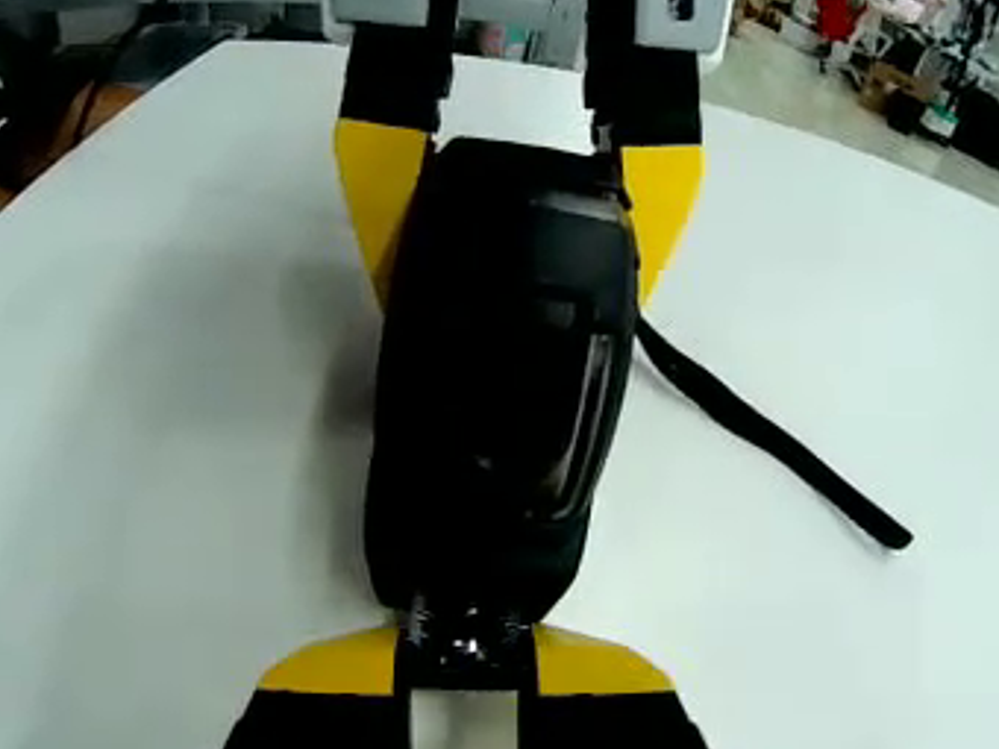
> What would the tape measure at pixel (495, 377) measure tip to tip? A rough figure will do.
I'd say 9 centimetres.
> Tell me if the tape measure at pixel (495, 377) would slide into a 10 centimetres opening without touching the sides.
yep
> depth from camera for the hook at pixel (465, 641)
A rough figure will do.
Maybe 11 centimetres.
